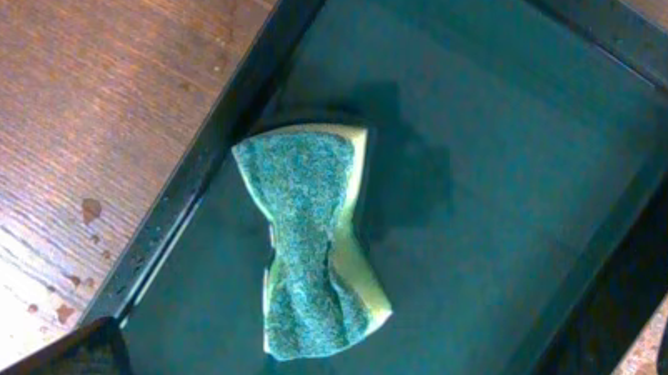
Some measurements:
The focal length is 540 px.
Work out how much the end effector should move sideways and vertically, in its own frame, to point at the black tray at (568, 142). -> Right: 3.1 inches, down: 1.3 inches.
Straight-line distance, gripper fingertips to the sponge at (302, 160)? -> Roughly 4.9 inches.
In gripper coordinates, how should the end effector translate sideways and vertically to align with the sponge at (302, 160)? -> Left: 1.5 inches, down: 0.9 inches.
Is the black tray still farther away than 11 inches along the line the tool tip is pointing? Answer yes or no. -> No.
